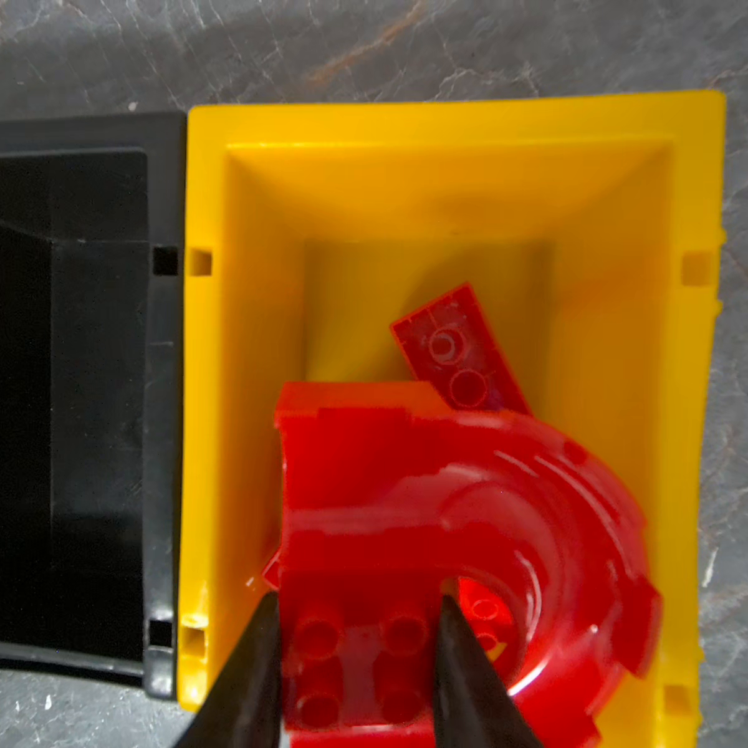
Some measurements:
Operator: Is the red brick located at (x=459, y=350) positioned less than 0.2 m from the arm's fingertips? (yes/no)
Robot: Yes.
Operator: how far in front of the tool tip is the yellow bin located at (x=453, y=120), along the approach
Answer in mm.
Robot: 45 mm.
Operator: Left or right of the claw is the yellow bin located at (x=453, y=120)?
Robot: Right.
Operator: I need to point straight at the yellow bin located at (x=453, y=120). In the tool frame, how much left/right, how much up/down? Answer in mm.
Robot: 22 mm to the right and 93 mm up.
